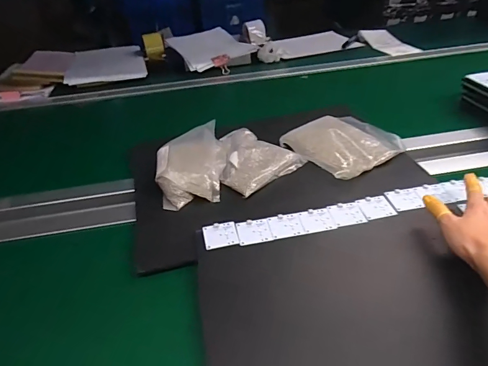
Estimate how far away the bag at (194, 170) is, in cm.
64.5
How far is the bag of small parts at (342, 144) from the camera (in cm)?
69.4
